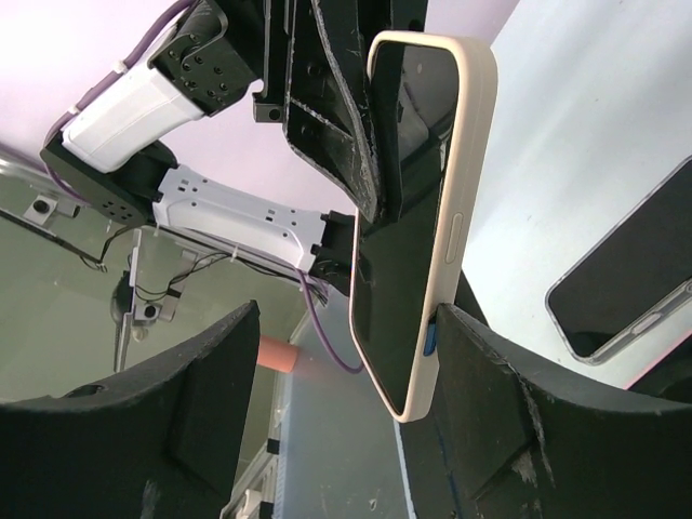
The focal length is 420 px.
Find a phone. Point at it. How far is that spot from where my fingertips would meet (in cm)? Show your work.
Where the fingertips would meet: at (347, 310), depth ≈ 14.9 cm
Phone: at (434, 83), depth ≈ 12.5 cm
Forward = object depth - fingertip depth = 12.5 - 14.9 = -2.4 cm
Right of the fingertips ≈ 2.6 cm
Down from the fingertips ≈ -7.0 cm
Distance = √(forward² + right² + down²) = √((-2.4)² + 2.6² + (-7.0)²) = 7.8 cm
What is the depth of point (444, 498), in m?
0.37
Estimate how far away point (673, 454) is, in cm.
4.5
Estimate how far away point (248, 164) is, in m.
0.80
